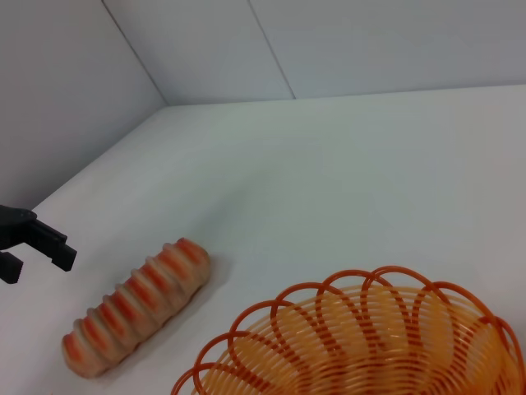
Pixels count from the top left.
Operator: How much is the distance from the basket @ 373,336 to the bread @ 128,316, in metres? A rough figure will do.
Robot: 0.22 m
Operator: Is it the bread or the basket that's farther from the camera?
Robot: the bread
Operator: Tell me if the bread would slide into a 0.043 m opening without touching the sides.
Robot: no
